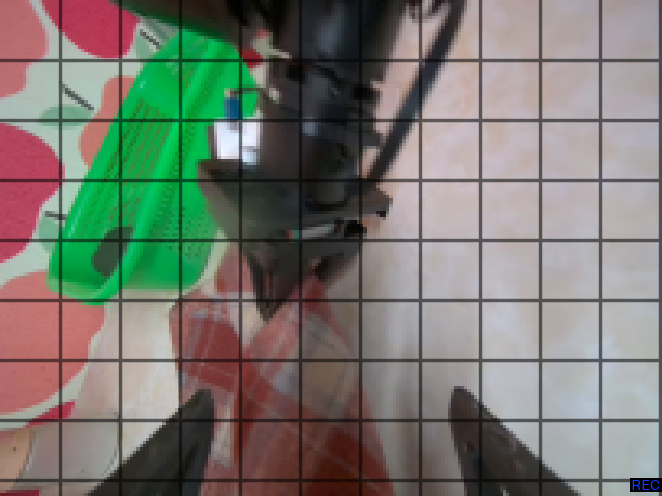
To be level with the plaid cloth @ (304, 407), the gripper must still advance 3.2 centimeters.
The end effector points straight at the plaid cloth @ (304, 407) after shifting 1.5 centimeters left and 5.1 centimeters down.
